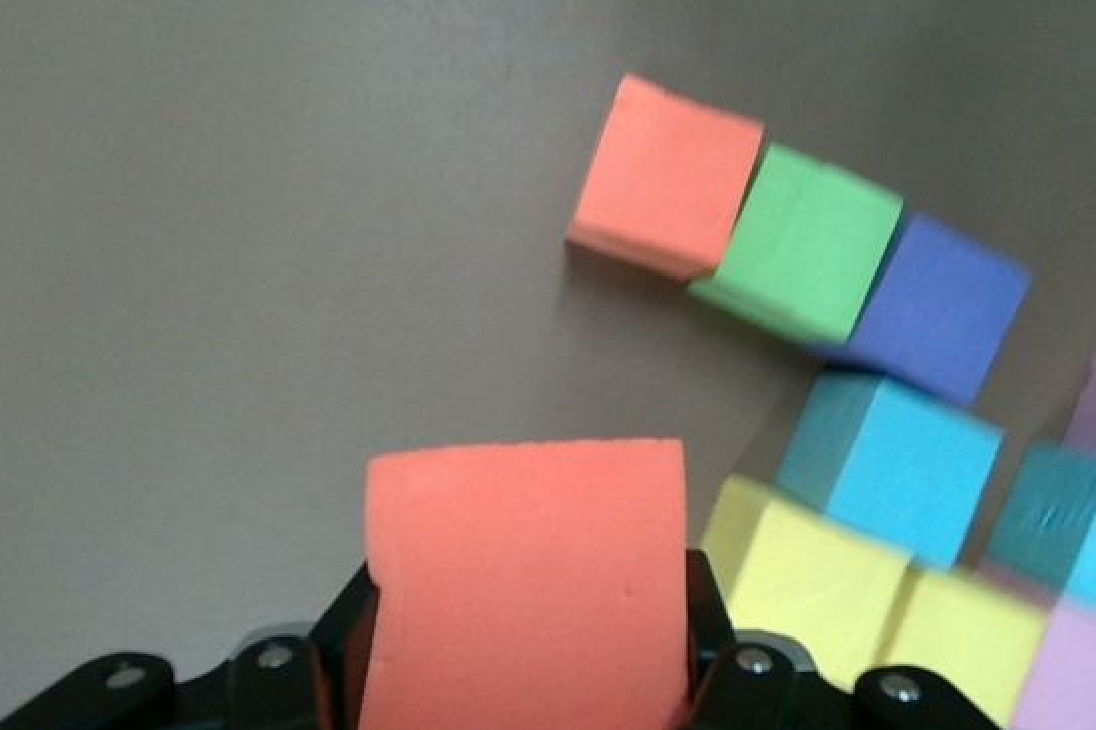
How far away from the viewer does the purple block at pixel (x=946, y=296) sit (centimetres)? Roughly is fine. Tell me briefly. The distance between the lens and the purple block at pixel (x=946, y=296) is 32 cm.
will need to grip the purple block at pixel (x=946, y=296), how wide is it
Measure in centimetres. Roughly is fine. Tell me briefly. The true width of the purple block at pixel (x=946, y=296) is 6 cm.
